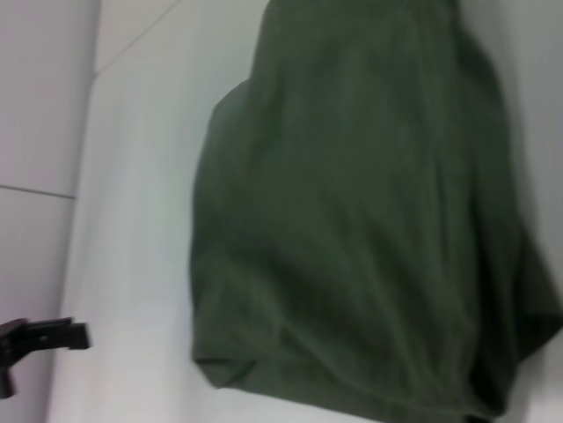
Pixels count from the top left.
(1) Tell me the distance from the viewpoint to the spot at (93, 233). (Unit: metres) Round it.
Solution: That's 0.77 m.
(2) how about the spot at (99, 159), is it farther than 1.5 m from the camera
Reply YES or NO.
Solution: NO
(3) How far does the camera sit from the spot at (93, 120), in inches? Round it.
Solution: Roughly 34 in.
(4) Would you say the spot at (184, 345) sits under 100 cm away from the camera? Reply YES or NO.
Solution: YES
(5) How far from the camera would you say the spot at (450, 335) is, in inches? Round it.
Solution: About 9 in.
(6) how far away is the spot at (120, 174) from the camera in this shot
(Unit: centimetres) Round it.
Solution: The spot at (120, 174) sits about 72 cm away.
